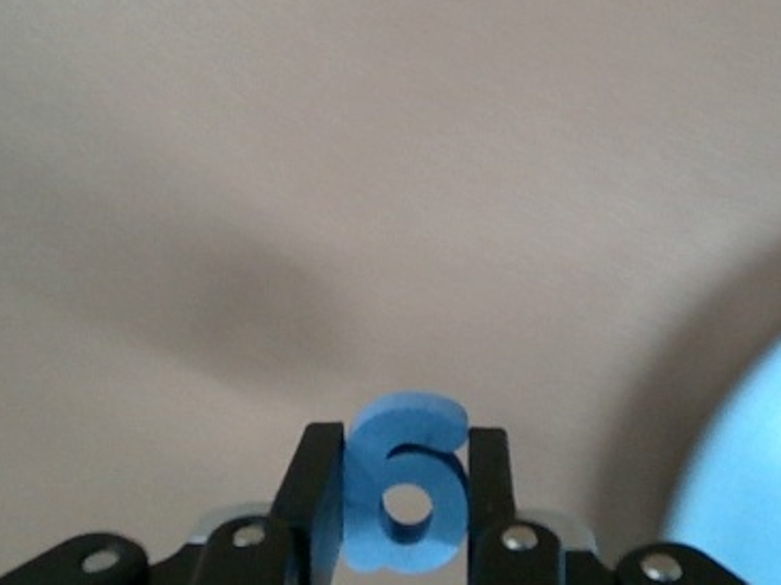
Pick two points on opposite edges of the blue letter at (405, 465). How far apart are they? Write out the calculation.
Physical span ~ 3.3 cm
Edge pixels: (403, 573), (407, 394)
Span in the image = sqrt((407 - 403)**2 + (573 - 394)**2) = 179 px
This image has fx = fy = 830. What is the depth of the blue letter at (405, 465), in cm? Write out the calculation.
Depth = focal length * physical span / span in the image = 830 * 3.3 / 179 = 15.3 cm
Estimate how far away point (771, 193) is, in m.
0.230
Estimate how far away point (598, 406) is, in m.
0.229
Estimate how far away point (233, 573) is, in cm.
11.0
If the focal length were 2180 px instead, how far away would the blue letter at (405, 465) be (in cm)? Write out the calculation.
Depth = focal length * physical span / span in the image = 2180 * 3.3 / 179 = 40.2 cm
